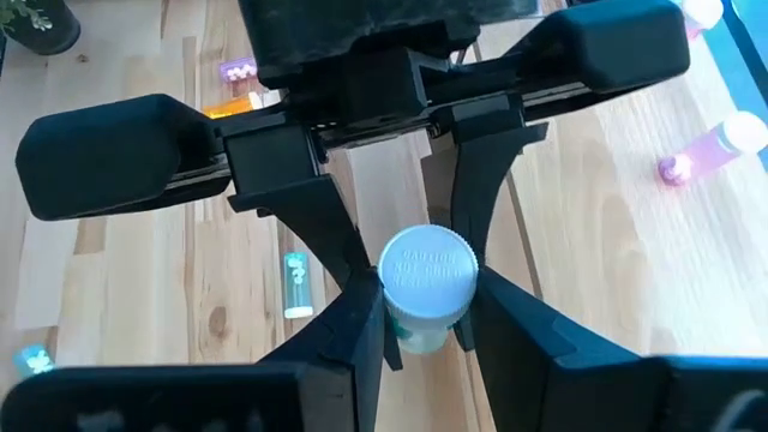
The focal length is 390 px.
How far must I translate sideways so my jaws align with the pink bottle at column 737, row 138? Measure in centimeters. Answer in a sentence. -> Measured left/right from the fingertips, the pink bottle at column 737, row 138 sits 20 centimeters right.
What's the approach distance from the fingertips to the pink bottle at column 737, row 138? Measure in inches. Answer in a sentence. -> For the fingertips to be even with the pink bottle at column 737, row 138, the arm must advance 5 inches.
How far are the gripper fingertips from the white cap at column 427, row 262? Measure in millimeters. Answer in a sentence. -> The Euclidean distance from the gripper fingertips to the white cap at column 427, row 262 is 12 millimeters.
